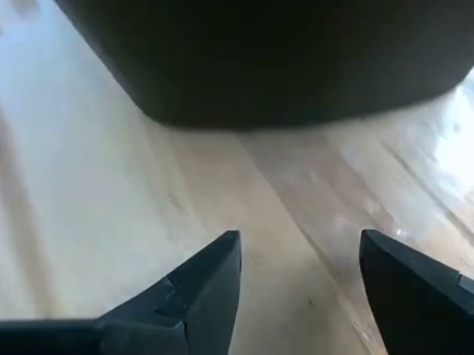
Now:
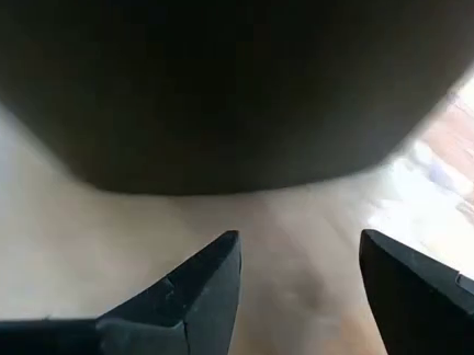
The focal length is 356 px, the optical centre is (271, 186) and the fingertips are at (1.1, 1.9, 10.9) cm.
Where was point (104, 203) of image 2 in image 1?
[178, 142]
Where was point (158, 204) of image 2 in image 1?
[226, 142]
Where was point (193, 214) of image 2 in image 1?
[260, 154]
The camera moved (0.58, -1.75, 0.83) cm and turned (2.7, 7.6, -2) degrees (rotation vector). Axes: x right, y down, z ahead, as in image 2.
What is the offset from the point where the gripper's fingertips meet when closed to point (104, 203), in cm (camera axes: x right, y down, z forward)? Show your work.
Match in image 1: (178, 142)
Lens distortion: small
With the camera's turn undone = (178, 142) rotated by (-2.7, -7.6, 2) degrees = (127, 153)
Parallax in y = 153 - 203 = -50 px
Pixels from centre = 153 - 186 = -33 px
Depth = (focal length * move down - pixels from centre * move ahead) / parallax = (356 * (-1.75) - (-33) * 0.83) / (-50) = (-623 - (-27.39)) / (-50) = -595.61 / (-50) = 11.9 cm
Right of the camera = (x - centre x) * depth / focal length = (104 - 271) * 11.9 / 356 = -5.6 cm
Down from the camera = (y - centre y) * depth / focal length = (203 - 186) * 11.9 / 356 = 0.6 cm
From the fingertips = (right, down, depth) - fingertips = (-5.6, 0.6, 11.9) - (1.1, 1.9, 10.9) = (-6.7, -1.3, 1.0) cm
Between the fingers? no
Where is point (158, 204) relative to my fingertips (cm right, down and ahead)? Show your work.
Match in image 1: (226, 142)
Lens distortion: small
With the camera's turn undone = (226, 142) rotated by (-2.7, -7.6, 2) degrees = (179, 156)
Parallax in y = 156 - 204 = -48 px
Pixels from centre = 156 - 186 = -30 px
Depth = (focal length * move down - pixels from centre * move ahead) / parallax = (356 * (-1.75) - (-30) * 0.83) / (-48) = (-623 - (-24.9)) / (-48) = -598.1 / (-48) = 12.5 cm
Right of the camera = (x - centre x) * depth / focal length = (158 - 271) * 12.5 / 356 = -4.0 cm
Down from the camera = (y - centre y) * depth / focal length = (204 - 186) * 12.5 / 356 = 0.6 cm
From the fingertips = (right, down, depth) - fingertips = (-4.0, 0.6, 12.5) - (1.1, 1.9, 10.9) = (-5.1, -1.3, 1.6) cm
Between the fingers? no
